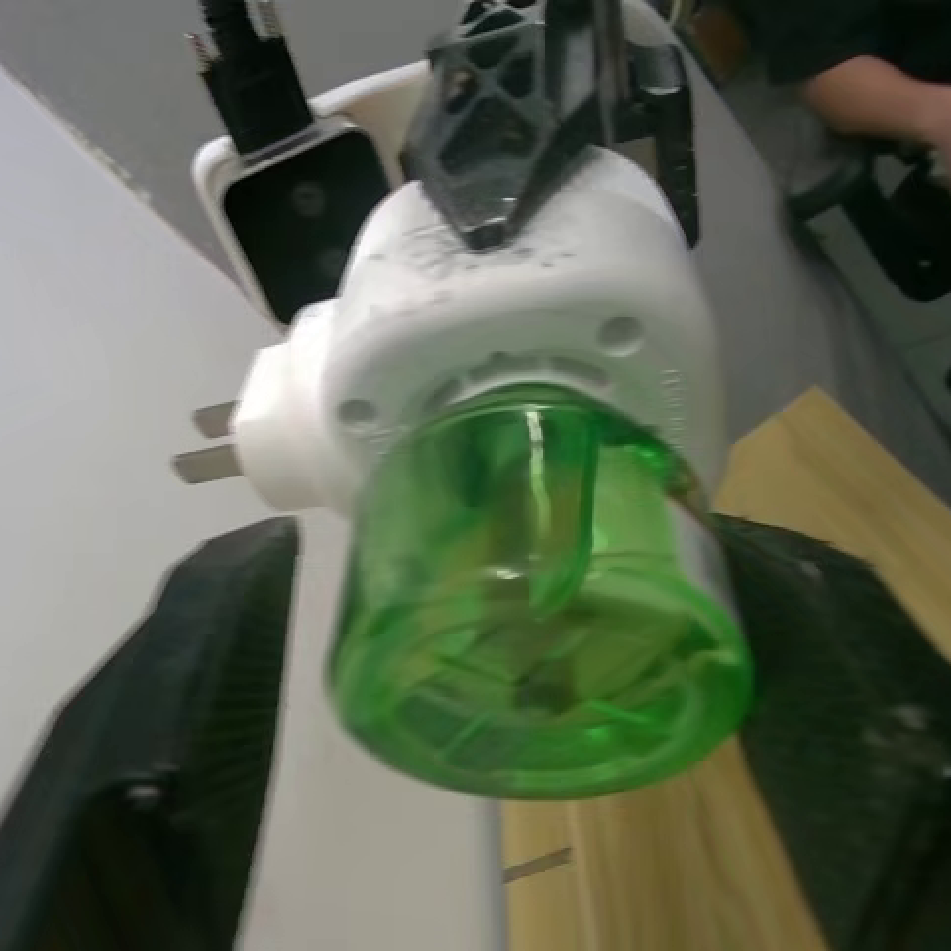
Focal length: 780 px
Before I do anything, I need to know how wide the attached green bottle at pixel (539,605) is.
Approx. 37 mm
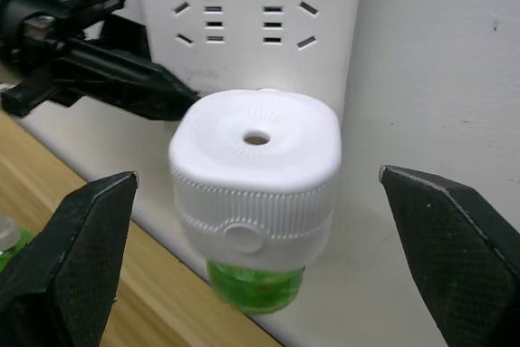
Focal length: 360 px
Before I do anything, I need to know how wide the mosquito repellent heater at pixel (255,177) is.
Approx. 50 mm
